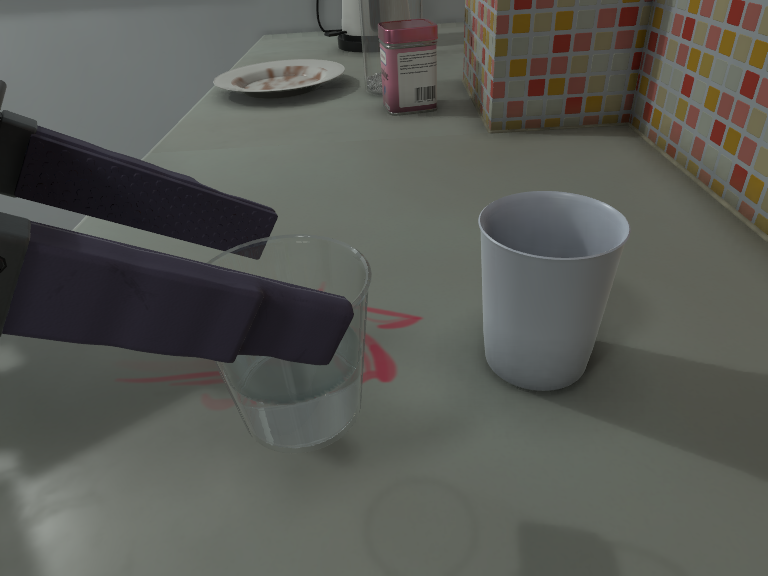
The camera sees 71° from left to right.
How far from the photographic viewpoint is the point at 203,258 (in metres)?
0.484

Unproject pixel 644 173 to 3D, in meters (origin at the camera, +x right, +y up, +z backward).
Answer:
(0.278, 0.122, -0.580)

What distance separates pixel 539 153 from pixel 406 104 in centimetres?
23.8

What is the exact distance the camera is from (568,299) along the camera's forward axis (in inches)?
11.05

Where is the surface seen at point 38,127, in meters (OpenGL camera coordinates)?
(-0.126, 0.059, -0.198)

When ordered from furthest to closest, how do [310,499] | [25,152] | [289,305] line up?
[310,499], [25,152], [289,305]

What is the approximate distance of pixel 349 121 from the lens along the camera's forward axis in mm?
789

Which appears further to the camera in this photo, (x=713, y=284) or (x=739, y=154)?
(x=739, y=154)

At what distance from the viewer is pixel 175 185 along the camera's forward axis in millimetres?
221

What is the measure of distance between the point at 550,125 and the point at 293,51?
76.3 cm

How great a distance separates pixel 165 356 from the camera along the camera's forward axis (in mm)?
375

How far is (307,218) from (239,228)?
29.8cm

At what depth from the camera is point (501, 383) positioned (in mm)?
335

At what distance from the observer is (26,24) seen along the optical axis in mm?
1442

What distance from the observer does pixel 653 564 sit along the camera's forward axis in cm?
23.9

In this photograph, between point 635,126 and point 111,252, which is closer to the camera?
point 111,252

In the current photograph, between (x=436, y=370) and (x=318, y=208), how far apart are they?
26.7cm

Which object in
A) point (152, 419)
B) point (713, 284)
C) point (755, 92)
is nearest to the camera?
point (152, 419)

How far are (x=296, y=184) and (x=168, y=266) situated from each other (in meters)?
0.479

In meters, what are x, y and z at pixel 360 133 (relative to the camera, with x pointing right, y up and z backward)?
(-0.032, 0.211, -0.742)

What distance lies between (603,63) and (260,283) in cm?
64.9

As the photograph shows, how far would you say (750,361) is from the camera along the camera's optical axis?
33.8 cm

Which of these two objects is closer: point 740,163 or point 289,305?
point 289,305
